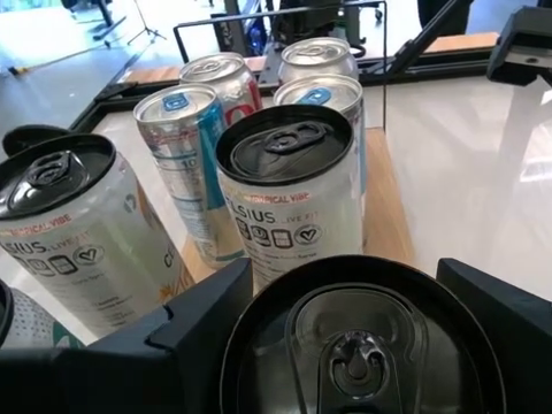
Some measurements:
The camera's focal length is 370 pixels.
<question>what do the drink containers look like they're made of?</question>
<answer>metal, probably aluminum</answer>
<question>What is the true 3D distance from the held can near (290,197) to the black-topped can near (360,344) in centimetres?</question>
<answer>7.3</answer>
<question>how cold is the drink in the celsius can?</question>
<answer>i can't tell how cold it is from a photo.</answer>
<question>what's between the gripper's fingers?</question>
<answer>a can with a black top is between the gripper's fingers.</answer>
